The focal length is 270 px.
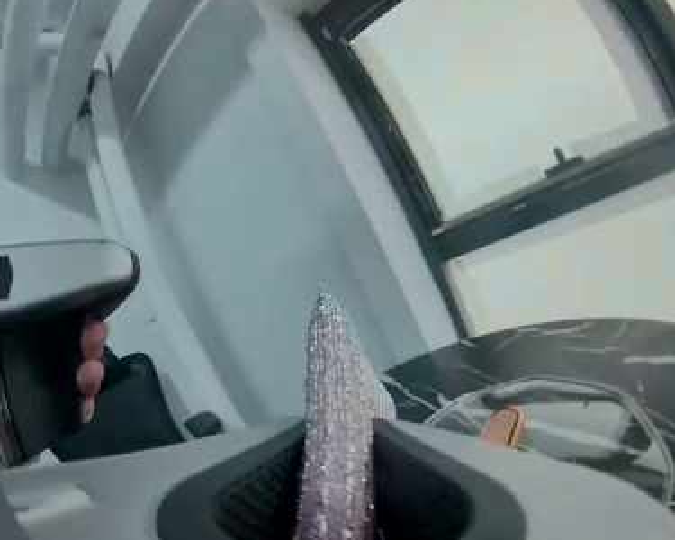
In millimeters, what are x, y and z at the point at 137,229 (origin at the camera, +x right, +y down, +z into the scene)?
(-617, -128, 731)

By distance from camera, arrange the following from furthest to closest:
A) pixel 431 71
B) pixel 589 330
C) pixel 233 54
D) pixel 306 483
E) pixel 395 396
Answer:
pixel 431 71 → pixel 233 54 → pixel 395 396 → pixel 589 330 → pixel 306 483

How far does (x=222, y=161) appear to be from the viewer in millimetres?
747

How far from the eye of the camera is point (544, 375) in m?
0.311

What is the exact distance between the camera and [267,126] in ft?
2.092

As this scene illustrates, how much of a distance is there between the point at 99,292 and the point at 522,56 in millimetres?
987

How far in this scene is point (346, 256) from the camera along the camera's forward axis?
0.619 m

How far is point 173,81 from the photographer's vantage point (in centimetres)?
77.2

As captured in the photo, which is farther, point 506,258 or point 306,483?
point 506,258

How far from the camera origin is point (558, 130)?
0.576m

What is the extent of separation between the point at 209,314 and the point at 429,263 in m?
0.838

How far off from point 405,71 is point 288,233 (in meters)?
0.629

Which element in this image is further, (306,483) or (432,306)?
(432,306)

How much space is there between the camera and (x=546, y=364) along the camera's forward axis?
329mm

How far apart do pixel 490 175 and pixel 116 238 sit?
1.248m

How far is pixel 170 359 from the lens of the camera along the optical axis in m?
0.786

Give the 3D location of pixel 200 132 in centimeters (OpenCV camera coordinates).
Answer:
(-43.6, -43.8, 76.3)

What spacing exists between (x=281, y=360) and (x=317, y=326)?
2.725 feet

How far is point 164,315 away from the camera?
73.8cm

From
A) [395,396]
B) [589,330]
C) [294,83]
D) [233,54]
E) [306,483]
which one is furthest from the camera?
[233,54]

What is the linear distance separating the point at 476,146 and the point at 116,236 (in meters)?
1.217

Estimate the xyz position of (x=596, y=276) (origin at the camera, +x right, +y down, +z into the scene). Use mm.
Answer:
(769, 13, 610)

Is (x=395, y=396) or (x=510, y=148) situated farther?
(x=510, y=148)
